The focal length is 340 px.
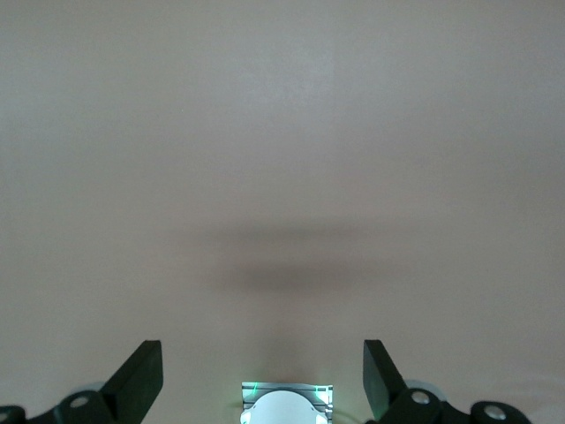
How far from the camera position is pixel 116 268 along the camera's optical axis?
0.687 metres

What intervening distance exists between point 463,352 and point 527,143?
0.417m

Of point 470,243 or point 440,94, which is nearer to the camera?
point 440,94

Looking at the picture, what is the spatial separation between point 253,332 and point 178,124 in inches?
17.04

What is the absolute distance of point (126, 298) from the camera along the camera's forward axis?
701mm

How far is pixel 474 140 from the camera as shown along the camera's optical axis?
59.0 cm

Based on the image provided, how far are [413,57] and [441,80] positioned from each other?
0.062 meters

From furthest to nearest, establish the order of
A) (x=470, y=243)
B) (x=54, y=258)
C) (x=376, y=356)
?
(x=54, y=258)
(x=470, y=243)
(x=376, y=356)

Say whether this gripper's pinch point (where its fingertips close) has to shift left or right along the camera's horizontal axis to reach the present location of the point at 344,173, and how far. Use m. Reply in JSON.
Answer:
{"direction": "right", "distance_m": 0.117}

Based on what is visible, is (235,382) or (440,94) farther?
(235,382)

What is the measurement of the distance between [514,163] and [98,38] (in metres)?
0.757

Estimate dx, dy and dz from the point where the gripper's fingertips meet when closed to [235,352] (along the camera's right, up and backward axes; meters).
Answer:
(-0.094, -0.223, -0.551)

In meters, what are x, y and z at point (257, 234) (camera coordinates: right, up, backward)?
(-0.053, -0.035, -0.653)

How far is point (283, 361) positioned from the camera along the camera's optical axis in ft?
2.339

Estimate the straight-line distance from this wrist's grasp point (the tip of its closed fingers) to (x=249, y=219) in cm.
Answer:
48.9

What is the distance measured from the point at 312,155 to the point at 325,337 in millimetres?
366

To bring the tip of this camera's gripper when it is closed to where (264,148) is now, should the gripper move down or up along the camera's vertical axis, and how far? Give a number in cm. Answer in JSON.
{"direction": "up", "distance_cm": 18.2}

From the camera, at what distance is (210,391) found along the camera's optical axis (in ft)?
2.432

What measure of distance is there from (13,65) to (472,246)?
0.895 m

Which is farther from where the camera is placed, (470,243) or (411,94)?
(470,243)

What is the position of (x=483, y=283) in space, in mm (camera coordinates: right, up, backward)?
(378, -130, -647)

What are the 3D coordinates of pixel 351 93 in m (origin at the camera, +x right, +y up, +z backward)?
(0.114, 0.210, -0.584)

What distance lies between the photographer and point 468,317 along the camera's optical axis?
0.665m

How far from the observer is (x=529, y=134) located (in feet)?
1.909

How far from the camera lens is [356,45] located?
56.7 centimetres

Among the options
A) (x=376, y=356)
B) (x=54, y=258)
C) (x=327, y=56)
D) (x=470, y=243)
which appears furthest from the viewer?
(x=54, y=258)

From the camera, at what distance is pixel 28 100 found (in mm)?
620
